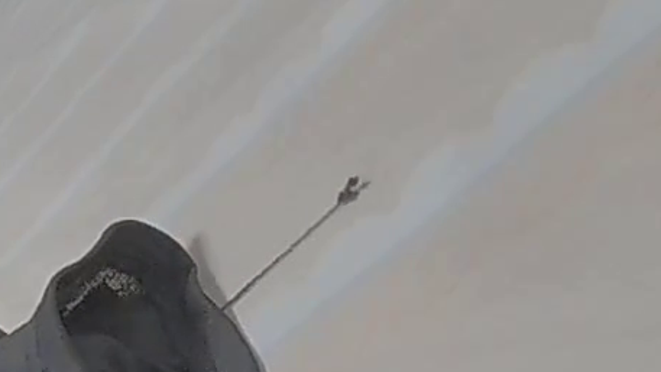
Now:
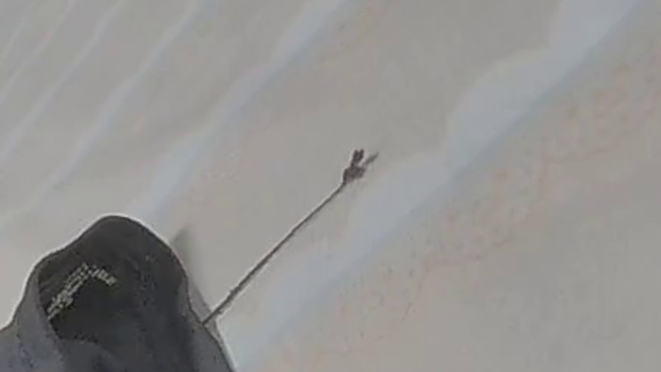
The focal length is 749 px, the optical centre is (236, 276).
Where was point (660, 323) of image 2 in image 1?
out of view
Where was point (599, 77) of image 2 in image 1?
[425, 241]
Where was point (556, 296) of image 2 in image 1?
out of view
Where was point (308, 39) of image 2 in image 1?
[231, 156]
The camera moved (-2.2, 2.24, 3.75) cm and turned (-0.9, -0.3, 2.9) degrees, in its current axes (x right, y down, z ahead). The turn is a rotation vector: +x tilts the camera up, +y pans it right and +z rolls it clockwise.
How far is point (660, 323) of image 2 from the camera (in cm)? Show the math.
Match in image 1: out of view, so can't triangulate
Depth ≈ 9.7 cm
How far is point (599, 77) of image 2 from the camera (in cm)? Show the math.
Match in image 1: (425, 241)
Lens distortion: too large to triangulate
Depth ≈ 12.0 cm
